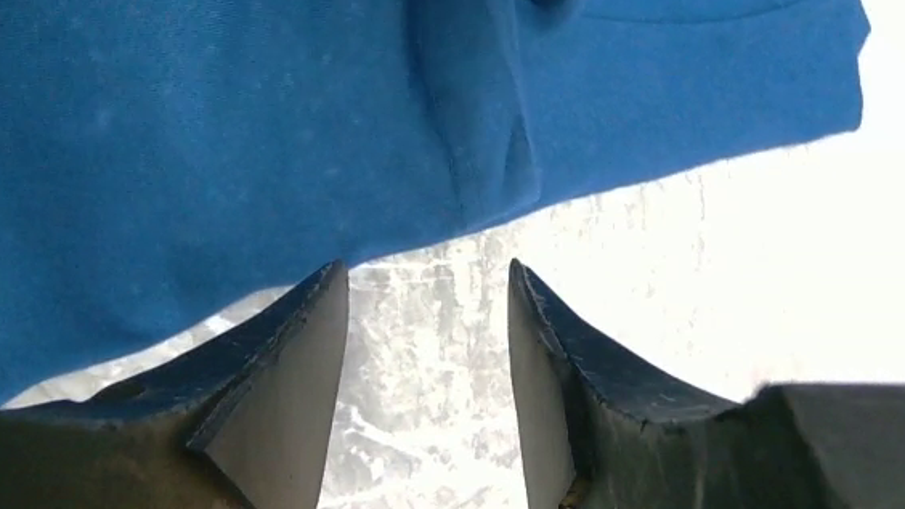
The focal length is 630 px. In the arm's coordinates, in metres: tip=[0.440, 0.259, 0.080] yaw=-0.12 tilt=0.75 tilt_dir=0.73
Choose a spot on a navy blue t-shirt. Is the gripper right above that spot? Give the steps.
Navy blue t-shirt: pixel (236, 52)
Where the gripper would land: (345, 216)
Gap right in the image ≈ -0.026 m
Gap up in the image ≈ 0.049 m
Image right, in the arm's axes = (cos(yaw), sin(yaw)) = (cos(-0.12), sin(-0.12)) = (0.993, -0.120)
Image up, in the arm's axes = (-sin(yaw), cos(yaw)) = (0.120, 0.993)
Move = gap right × image right + gap up × image up = -0.026 × (0.993, -0.120) + 0.049 × (0.120, 0.993) = (-0.020, 0.052) m
New position = tip + move = (0.440, 0.259) + (-0.020, 0.052) = (0.420, 0.311) m
Length of the move = √((-0.020)² + 0.052²) = 0.056 m
Lined up (within 0.02 m)? 0.056 ≥ 0.02, so no
